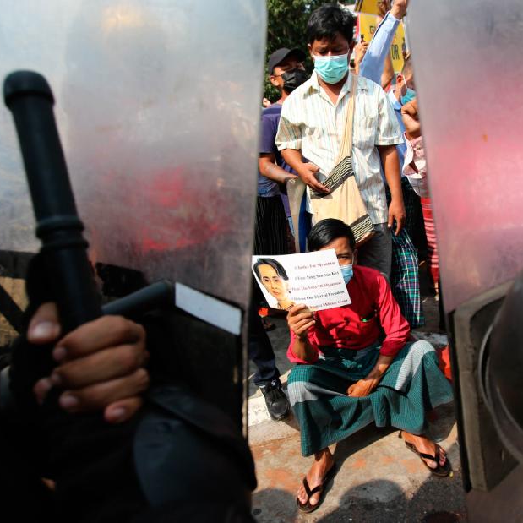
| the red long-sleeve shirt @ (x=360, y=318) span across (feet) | 1.4 |
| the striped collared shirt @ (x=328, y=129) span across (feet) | 1.6 |
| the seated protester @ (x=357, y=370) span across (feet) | 1.7 |
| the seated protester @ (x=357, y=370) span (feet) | 3.2 |
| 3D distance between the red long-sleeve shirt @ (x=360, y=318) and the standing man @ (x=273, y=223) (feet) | 3.2 |
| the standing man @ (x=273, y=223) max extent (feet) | 5.7 |
